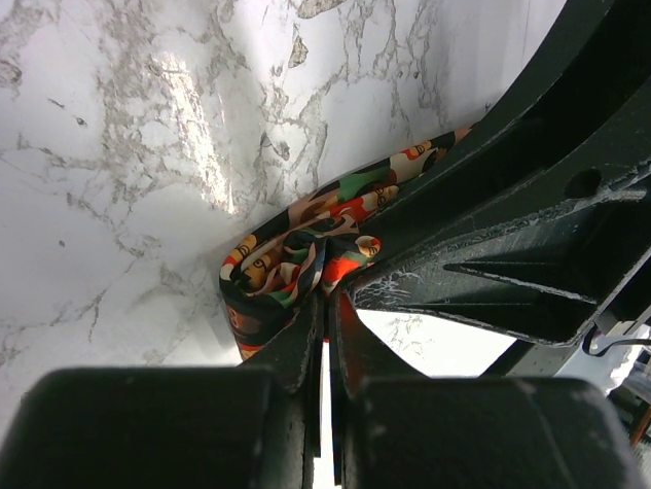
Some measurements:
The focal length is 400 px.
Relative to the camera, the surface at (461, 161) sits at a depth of 14.0 centimetres.
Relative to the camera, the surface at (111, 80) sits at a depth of 9.7 centimetres.
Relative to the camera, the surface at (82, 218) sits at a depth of 10.5 centimetres.
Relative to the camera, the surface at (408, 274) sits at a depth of 13.3 centimetres.
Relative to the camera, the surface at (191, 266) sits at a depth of 13.0 centimetres.
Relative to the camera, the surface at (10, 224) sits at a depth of 9.6 centimetres.
